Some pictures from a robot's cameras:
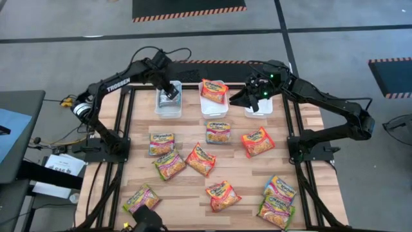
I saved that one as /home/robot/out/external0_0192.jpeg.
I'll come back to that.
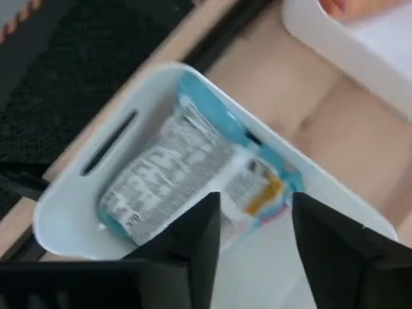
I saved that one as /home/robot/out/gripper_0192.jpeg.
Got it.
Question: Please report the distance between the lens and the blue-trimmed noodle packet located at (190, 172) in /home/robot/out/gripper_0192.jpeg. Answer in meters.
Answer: The depth of the blue-trimmed noodle packet located at (190, 172) in /home/robot/out/gripper_0192.jpeg is 0.190 m.

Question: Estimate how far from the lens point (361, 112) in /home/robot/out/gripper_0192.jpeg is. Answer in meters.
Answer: Point (361, 112) in /home/robot/out/gripper_0192.jpeg is at a depth of 0.242 m.

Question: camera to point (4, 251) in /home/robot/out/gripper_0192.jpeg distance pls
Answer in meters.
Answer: From the lens, point (4, 251) in /home/robot/out/gripper_0192.jpeg is about 0.236 m away.

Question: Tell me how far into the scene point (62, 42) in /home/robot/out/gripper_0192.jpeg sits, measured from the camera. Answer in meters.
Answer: The distance between the lens and point (62, 42) in /home/robot/out/gripper_0192.jpeg is 0.538 m.

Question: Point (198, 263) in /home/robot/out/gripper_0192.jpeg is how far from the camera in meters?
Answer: Looking through the camera, point (198, 263) in /home/robot/out/gripper_0192.jpeg is about 0.067 m away.

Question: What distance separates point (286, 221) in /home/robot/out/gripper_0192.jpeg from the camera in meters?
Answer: The camera sees point (286, 221) in /home/robot/out/gripper_0192.jpeg at a depth of 0.237 m.

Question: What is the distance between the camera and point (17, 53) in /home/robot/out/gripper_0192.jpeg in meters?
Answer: Seen from the camera, point (17, 53) in /home/robot/out/gripper_0192.jpeg lies at a depth of 0.542 m.

